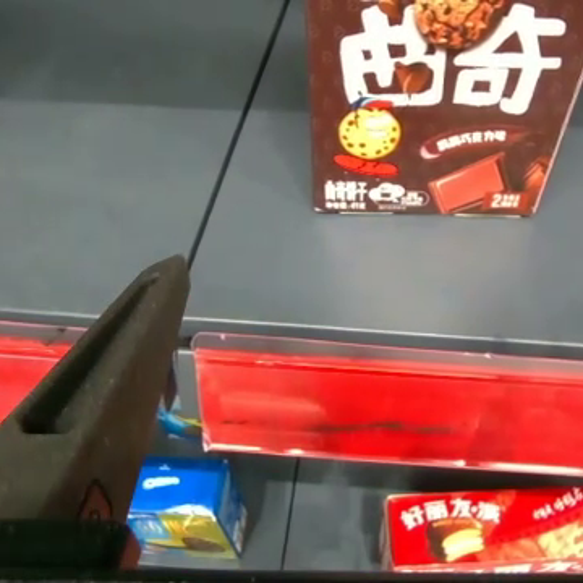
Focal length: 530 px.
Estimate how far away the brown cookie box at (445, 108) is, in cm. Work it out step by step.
Real size ≈ 9.1 cm
Edges: (311, 108), (574, 108)
Apparent size = 574 - 311 = 263 px
Depth = focal length · real size / apparent size = 530 · 9.1 / 263 = 18.3 cm
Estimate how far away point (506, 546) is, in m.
0.449
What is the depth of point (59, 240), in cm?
21.2
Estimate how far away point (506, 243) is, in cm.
21.4
